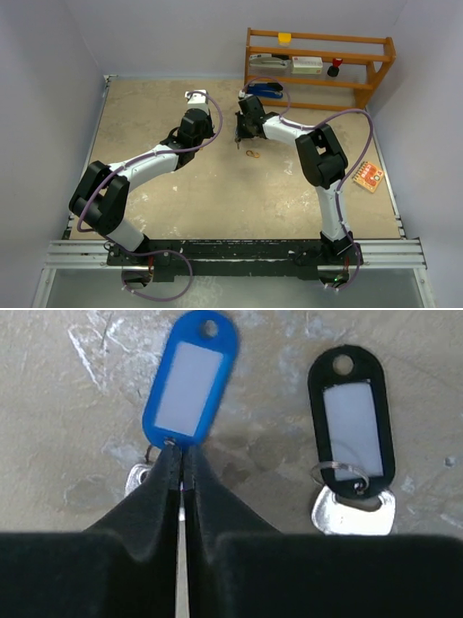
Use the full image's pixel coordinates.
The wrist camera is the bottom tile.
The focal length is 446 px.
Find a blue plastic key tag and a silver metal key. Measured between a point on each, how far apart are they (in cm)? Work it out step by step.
Blue plastic key tag: at (190, 378), depth ≈ 14.5 cm
Silver metal key: at (353, 516), depth ≈ 14.4 cm
Gap across the image ≈ 7.0 cm
Depth gap = 14.5 - 14.4 = 0.1 cm
Total distance = √(gap across the image² + depth gap²) = √(7.0² + 0.1²) = 7.0 cm
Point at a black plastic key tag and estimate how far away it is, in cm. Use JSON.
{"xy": [350, 414], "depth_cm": 13.5}
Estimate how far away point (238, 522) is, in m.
0.08
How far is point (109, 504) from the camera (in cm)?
16.6
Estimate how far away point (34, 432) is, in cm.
16.6
